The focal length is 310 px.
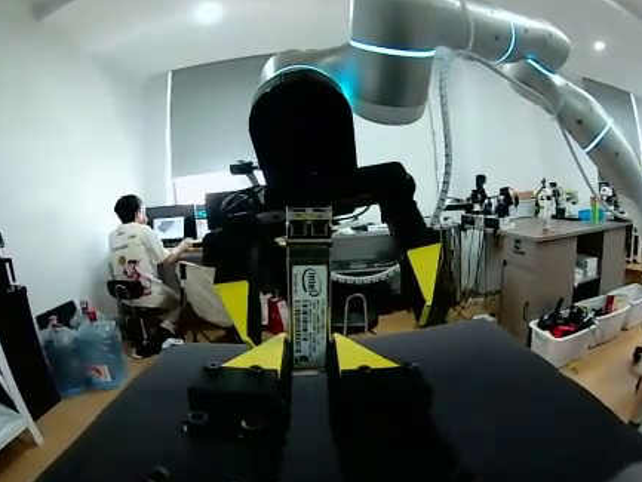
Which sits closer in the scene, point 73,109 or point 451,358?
point 451,358

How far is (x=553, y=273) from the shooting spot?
1519 mm

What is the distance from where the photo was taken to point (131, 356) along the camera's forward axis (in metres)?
1.900

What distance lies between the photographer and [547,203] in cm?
231.5

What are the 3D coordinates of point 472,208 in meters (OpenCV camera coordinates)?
(1.204, -0.242, 2.268)

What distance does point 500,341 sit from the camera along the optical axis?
48.4 cm

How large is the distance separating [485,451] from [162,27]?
113.38 inches

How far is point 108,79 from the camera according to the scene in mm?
2179

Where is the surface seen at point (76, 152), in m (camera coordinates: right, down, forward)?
(-2.000, -0.692, 1.898)

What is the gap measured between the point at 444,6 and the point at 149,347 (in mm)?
2475

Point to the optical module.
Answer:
[309,286]

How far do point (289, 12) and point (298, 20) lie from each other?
6.36 inches

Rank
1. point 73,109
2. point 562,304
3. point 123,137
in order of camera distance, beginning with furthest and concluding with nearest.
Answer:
point 123,137 → point 73,109 → point 562,304

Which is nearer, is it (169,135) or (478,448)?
(478,448)

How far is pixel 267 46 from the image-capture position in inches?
101.23

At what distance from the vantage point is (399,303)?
275.1 centimetres

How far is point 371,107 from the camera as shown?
320mm

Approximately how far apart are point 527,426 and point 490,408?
0.063m
